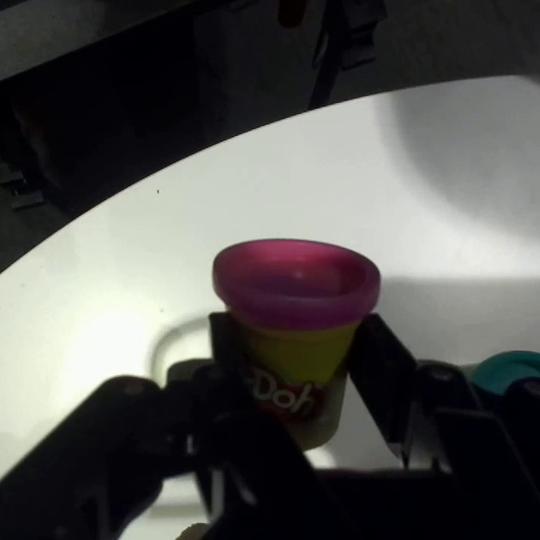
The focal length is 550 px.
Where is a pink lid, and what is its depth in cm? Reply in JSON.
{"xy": [292, 283], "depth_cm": 18.3}
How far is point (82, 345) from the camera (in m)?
0.313
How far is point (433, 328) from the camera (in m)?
0.300
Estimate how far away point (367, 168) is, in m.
0.311
